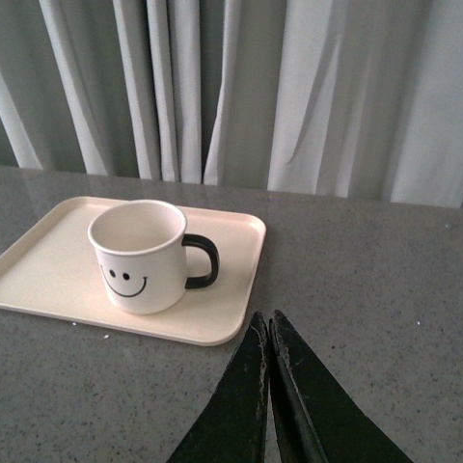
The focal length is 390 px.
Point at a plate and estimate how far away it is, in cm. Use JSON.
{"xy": [46, 275], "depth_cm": 44.5}
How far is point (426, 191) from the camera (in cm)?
55.9
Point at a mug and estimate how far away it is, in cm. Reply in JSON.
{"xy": [138, 238], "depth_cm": 42.7}
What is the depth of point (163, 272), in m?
0.36
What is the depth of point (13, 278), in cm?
44.0
